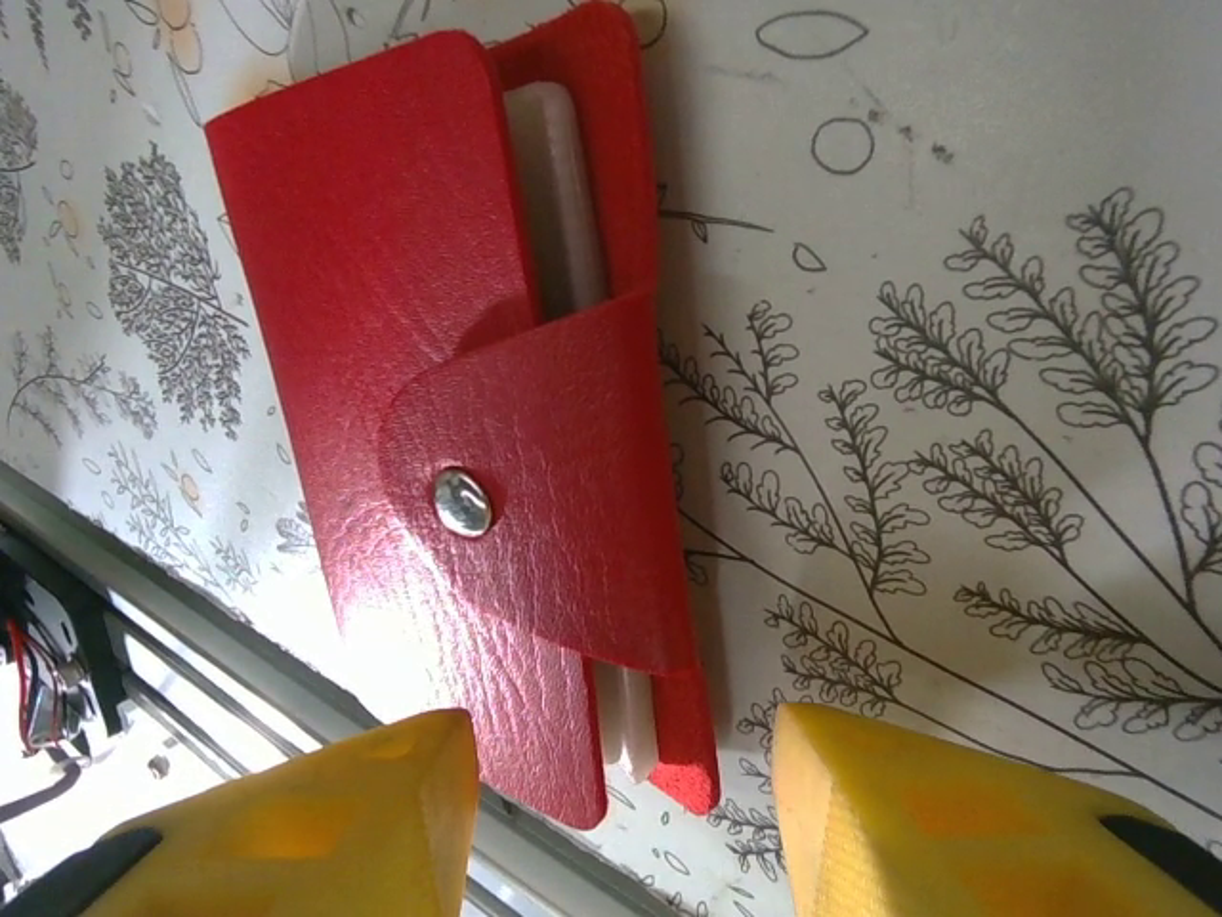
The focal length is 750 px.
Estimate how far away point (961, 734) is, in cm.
8.9
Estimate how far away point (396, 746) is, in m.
0.080
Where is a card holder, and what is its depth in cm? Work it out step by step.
Position in the image: (422, 363)
Opposite edges: (416, 40), (506, 793)
Size in the image = sqrt((506 - 416)^2 + (793 - 40)^2) = 758 px
True size: about 10.6 cm
Depth = focal length * true size / size in the image = 750 * 10.6 / 758 = 10.5 cm
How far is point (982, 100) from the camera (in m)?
0.067
